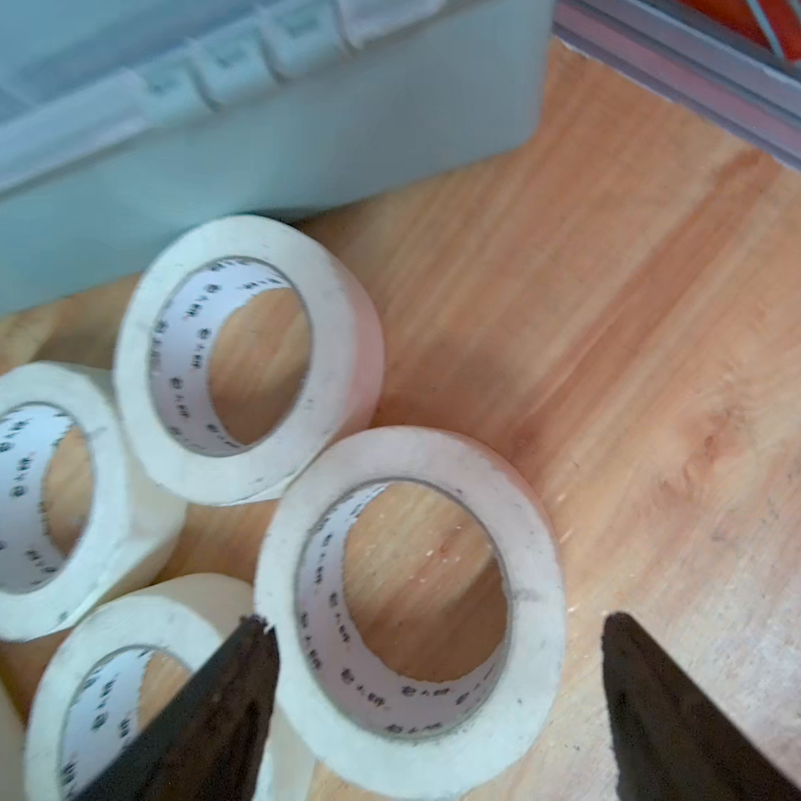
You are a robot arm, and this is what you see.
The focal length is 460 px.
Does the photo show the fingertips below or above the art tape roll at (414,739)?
above

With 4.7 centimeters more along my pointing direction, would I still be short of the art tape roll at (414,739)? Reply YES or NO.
NO

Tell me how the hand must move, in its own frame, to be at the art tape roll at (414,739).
0.8 centimeters left, 8.5 centimeters down and 2.7 centimeters forward

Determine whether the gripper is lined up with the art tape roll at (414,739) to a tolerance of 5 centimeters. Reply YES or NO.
NO

